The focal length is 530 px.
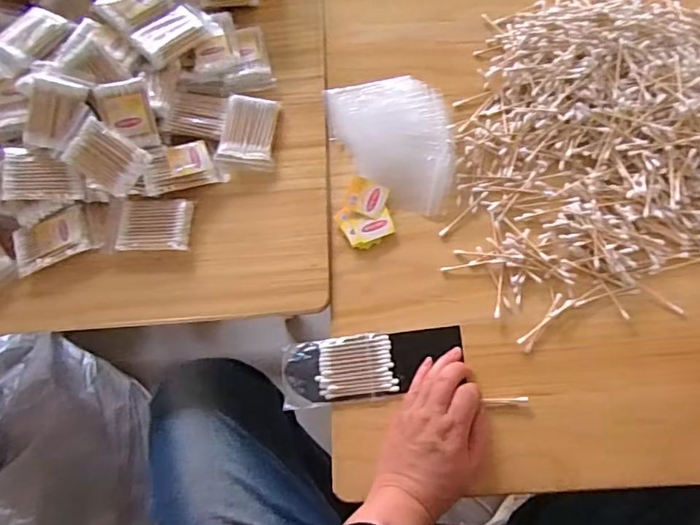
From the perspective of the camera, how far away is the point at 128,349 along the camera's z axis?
108.2 cm

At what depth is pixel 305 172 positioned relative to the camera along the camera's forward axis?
1.999 ft

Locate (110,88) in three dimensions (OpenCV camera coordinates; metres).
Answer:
(-0.261, -0.194, 0.591)

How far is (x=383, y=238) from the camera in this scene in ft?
1.875

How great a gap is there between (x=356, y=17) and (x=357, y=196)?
0.268 metres

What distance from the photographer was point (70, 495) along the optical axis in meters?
0.883

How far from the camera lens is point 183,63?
64.6cm

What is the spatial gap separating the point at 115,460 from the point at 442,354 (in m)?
0.664

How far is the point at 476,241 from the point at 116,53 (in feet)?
1.524

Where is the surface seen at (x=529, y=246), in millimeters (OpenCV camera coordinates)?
(192, -17, 544)

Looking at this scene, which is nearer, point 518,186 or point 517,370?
point 517,370

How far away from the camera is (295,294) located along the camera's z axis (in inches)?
22.74

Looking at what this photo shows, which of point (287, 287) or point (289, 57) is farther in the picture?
point (289, 57)

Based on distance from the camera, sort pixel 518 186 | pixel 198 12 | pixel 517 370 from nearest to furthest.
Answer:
1. pixel 517 370
2. pixel 518 186
3. pixel 198 12

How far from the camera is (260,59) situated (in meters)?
0.643

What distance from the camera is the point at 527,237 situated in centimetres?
54.9

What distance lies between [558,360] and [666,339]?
4.34 inches

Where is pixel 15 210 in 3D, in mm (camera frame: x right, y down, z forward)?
(-363, -58, 599)

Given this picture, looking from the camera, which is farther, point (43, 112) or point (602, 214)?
point (43, 112)

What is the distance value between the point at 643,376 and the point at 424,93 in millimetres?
382

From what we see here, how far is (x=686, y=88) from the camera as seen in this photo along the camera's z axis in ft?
1.754

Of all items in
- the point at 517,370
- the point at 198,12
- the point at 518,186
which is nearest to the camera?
the point at 517,370

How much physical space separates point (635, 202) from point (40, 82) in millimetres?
653
